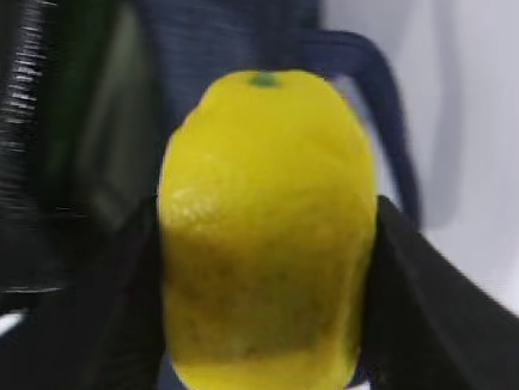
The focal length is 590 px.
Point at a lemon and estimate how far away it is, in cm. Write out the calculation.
Position in the image: (267, 237)
Opposite edges: (162, 240), (373, 240)
Apparent size = 373 − 162 = 211 px
Physical size ≈ 3.6 cm
Depth = focal length × physical size ÷ apparent size = 590 × 3.6 ÷ 211 = 10.1 cm
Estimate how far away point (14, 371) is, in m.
0.07
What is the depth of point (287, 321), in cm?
10.0
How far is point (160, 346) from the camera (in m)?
0.10
